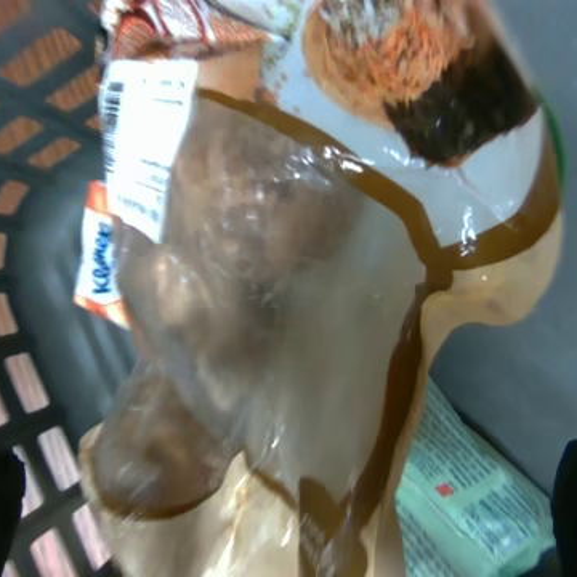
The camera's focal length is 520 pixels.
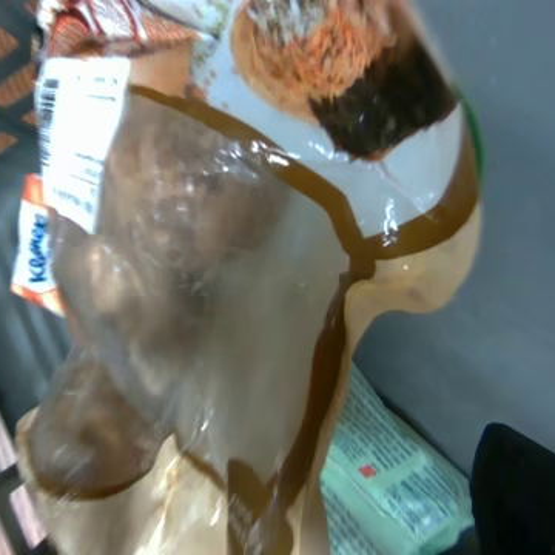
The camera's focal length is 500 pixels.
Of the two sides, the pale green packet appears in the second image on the right.
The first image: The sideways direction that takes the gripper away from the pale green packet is left.
